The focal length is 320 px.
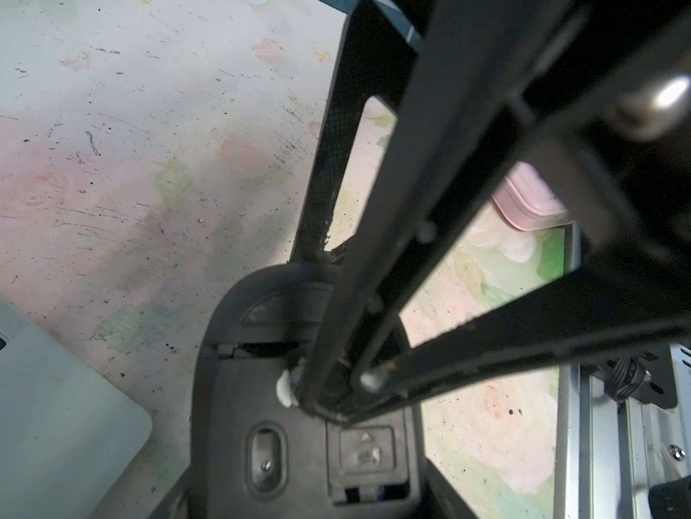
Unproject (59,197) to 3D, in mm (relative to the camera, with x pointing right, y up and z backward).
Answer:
(-201, 41, -205)

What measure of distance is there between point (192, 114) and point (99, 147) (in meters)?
0.08

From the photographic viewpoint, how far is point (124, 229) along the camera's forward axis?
20.8cm

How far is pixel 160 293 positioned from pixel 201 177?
3.92 inches

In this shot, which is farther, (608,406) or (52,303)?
(608,406)

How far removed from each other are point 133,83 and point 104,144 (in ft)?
0.25

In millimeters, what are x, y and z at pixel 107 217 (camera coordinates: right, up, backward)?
(-168, 28, -209)

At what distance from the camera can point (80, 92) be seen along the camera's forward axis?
258 millimetres

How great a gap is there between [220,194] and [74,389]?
0.15m

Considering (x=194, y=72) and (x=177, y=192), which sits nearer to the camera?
(x=177, y=192)

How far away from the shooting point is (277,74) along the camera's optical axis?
1.142 ft

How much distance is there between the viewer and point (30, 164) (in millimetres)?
212

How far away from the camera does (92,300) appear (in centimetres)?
17.9

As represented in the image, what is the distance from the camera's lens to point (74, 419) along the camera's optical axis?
14.6 cm

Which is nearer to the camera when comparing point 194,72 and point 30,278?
point 30,278

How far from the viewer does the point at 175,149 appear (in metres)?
0.26

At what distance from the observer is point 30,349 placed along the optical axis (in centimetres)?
15.5

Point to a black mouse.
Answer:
(297, 460)
